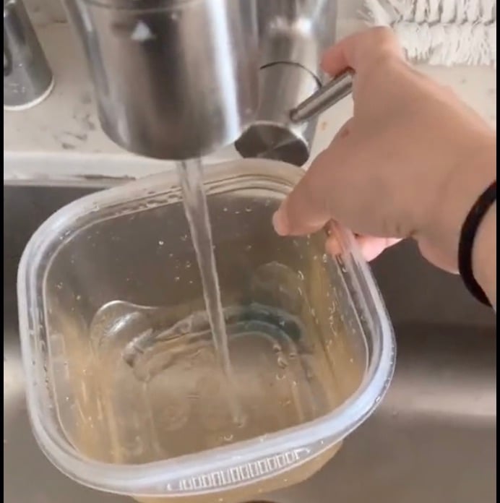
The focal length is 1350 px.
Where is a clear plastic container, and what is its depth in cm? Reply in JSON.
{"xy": [162, 347], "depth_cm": 70.6}
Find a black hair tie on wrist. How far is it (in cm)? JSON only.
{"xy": [470, 242], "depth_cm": 48.8}
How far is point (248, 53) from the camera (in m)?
0.481
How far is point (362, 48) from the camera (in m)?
0.553
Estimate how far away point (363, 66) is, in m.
0.549
